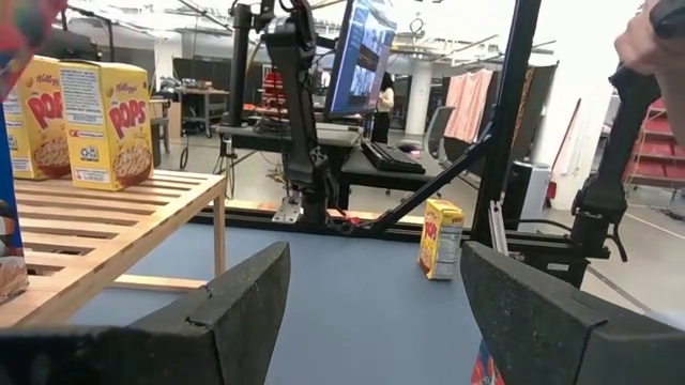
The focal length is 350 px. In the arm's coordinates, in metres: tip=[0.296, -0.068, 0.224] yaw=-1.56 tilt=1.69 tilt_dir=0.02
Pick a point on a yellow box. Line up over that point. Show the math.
Yellow box: at (105, 96)
Going straight down, the gripper lands: below the image
Gap right in the image: about -0.242 m
Gap up in the image: about 0.233 m
Image right, in the arm's axes = (cos(yaw), sin(yaw)) = (cos(-1.56), sin(-1.56)) = (0.011, -1.000)
Image up, in the arm's axes = (-sin(yaw), cos(yaw)) = (1.000, 0.011)
Move = gap right * image right + gap up * image up = -0.242 * (0.011, -1.000) + 0.233 * (1.000, 0.011) = (0.230, 0.245) m
Target = tip + move = (0.296, -0.068) + (0.230, 0.245) = (0.526, 0.177) m
Distance to move = sqrt(0.230^2 + 0.245^2) = 0.336 m
Lined up already (within 0.02 m)? 0.336 >= 0.02, so no
